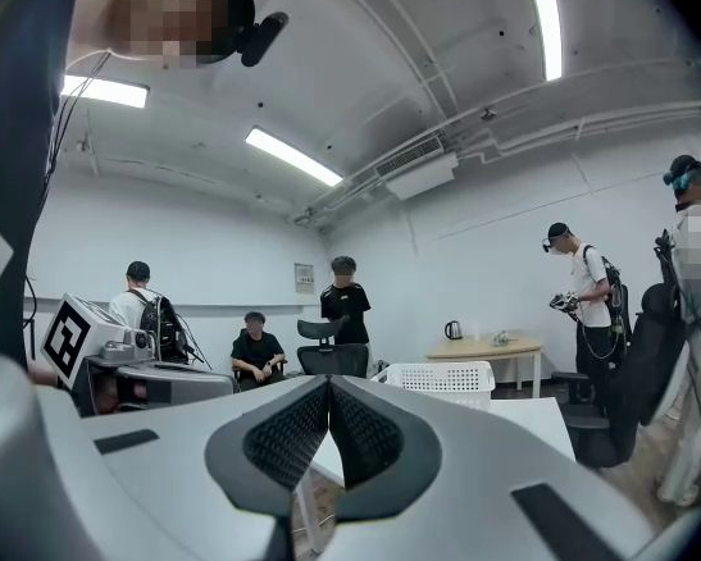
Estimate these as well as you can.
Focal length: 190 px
Q1. Would you say the point at x=363, y=226 is behind the point at x=345, y=359, depth-wise, from the camera's view?
A1. Yes

Q2. Would you say the point at x=315, y=292 is behind the point at x=410, y=336, depth-wise, from the camera's view?
A2. Yes

Q3. Would you say the point at x=250, y=172 is behind the point at x=210, y=132, depth-wise, from the camera's view?
A3. Yes

Q4. In this picture, how far from the camera is the point at x=410, y=153?
A4. 2.14m

